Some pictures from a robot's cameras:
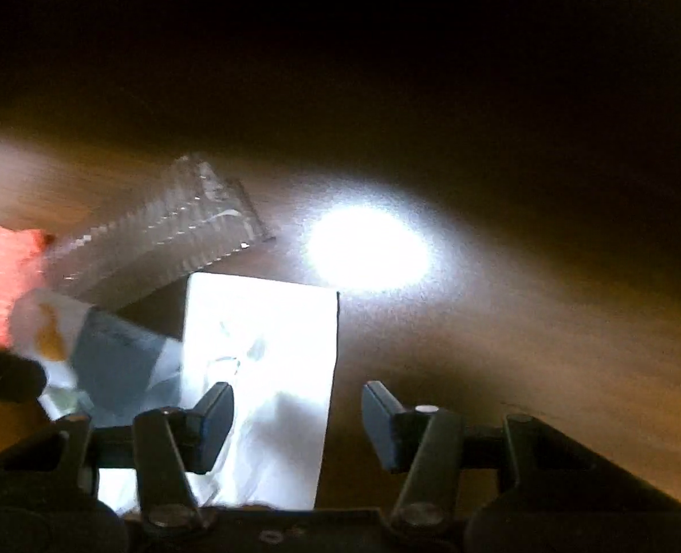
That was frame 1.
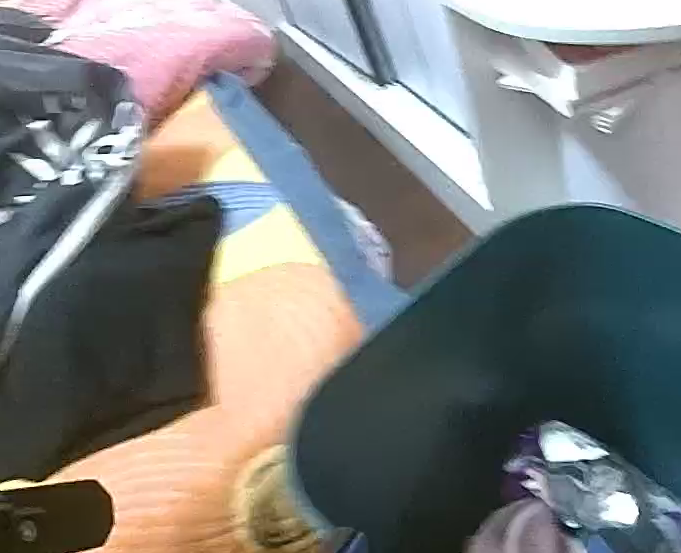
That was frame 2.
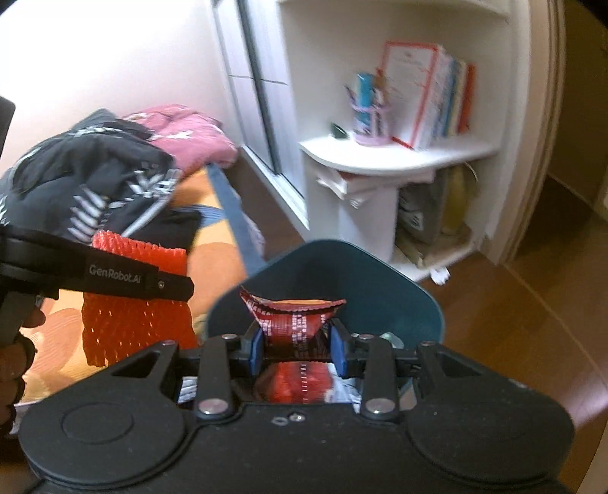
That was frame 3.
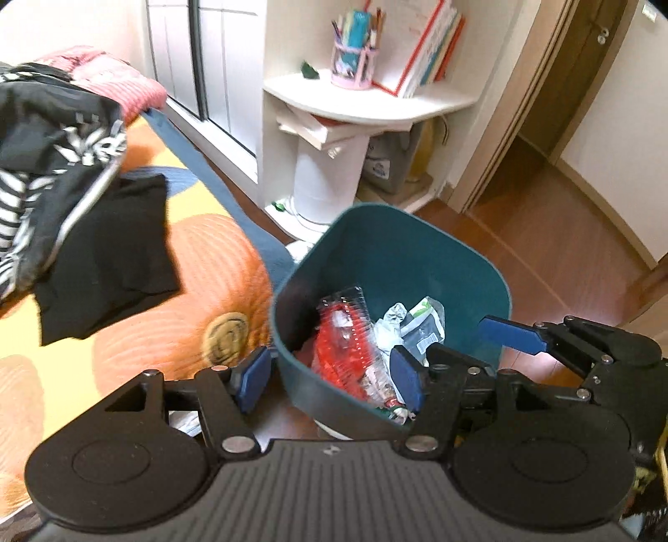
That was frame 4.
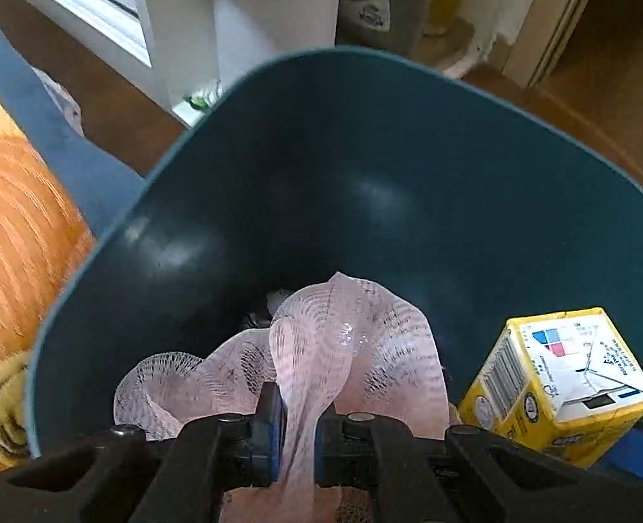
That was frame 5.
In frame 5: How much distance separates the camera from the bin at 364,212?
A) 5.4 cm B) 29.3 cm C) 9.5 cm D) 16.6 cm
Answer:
B
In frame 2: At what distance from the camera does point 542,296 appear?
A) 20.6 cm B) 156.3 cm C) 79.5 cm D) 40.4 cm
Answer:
D
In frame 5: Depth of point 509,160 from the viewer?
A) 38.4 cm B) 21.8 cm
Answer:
B
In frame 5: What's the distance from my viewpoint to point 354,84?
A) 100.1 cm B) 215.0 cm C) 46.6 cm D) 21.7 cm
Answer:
D
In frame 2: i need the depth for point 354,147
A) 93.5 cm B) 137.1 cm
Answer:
B
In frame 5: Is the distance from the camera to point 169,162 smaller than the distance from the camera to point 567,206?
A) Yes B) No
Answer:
A
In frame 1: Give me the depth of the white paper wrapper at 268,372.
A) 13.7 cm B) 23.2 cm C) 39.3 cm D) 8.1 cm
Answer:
B
